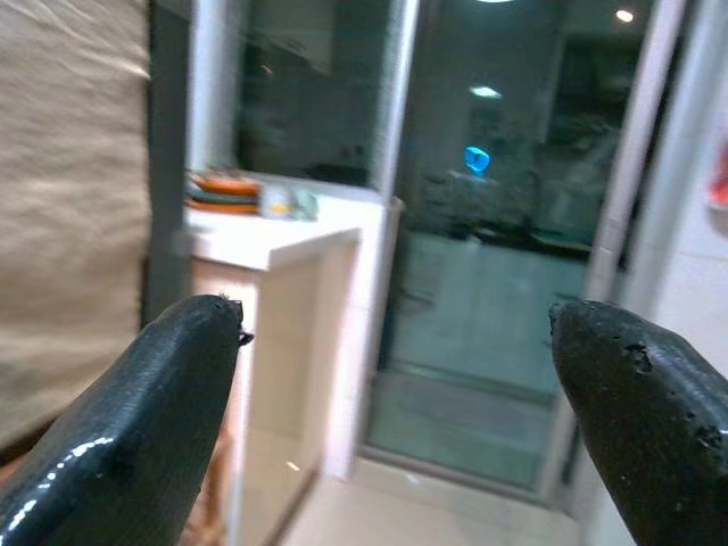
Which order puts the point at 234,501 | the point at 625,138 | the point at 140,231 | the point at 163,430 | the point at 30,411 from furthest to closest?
the point at 625,138 → the point at 234,501 → the point at 140,231 → the point at 30,411 → the point at 163,430

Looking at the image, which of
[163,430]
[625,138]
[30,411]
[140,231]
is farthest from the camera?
[625,138]

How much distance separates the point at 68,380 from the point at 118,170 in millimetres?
242

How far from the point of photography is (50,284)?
1.544ft

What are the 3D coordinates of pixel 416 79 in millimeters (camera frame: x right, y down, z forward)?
(135, -469, 1150)

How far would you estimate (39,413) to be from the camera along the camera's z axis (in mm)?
486

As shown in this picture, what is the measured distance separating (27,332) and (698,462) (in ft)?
1.802

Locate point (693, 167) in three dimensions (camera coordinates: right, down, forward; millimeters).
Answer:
(671, -201, 931)

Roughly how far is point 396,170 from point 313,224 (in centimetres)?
27.9

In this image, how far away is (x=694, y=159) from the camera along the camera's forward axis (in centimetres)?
93.2

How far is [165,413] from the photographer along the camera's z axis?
65 mm

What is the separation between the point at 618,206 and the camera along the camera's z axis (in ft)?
3.484

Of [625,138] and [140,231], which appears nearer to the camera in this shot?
[140,231]

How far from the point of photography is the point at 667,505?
0.218 ft

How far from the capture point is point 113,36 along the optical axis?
491 mm

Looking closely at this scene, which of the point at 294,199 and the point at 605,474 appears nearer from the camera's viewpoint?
the point at 605,474

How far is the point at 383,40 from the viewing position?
1.127 meters

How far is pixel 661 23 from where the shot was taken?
97.3cm

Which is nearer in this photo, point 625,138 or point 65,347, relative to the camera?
point 65,347

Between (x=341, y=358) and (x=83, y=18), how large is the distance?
2.960ft

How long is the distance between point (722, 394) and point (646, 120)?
116.2 cm

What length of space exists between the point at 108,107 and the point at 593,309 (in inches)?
21.69

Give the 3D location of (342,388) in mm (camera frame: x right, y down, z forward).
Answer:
(-52, 316, 1198)
